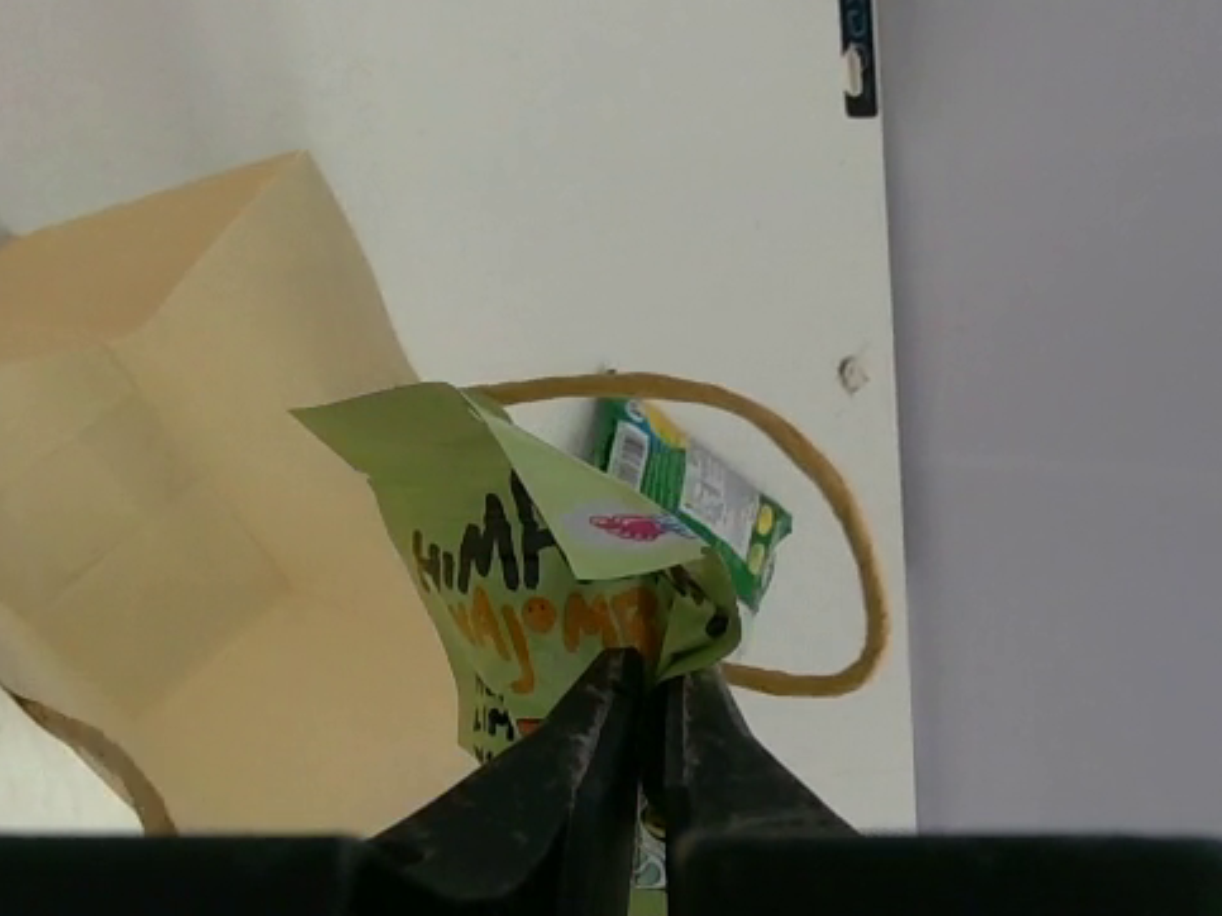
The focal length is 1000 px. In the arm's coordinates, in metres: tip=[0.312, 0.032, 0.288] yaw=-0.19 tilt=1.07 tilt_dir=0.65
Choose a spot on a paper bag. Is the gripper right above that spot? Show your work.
Paper bag: at (135, 540)
Going straight down, the gripper lands at: (48, 524)
Error right in the image: about 0.026 m
Error up in the image: about -0.008 m
Image right, in the arm's axes = (cos(yaw), sin(yaw)) = (cos(-0.19), sin(-0.19)) = (0.982, -0.189)
Image up, in the arm's axes = (-sin(yaw), cos(yaw)) = (0.189, 0.982)
Move = error right * image right + error up * image up = 0.026 * (0.982, -0.189) + (-0.008) * (0.189, 0.982) = (0.024, -0.013) m
Target = tip + move = (0.312, 0.032) + (0.024, -0.013) = (0.336, 0.019) m
Distance to move = sqrt(0.024^2 + (-0.013)^2) = 0.027 m
Lined up (within 0.02 m)? 0.027 >= 0.02, so no
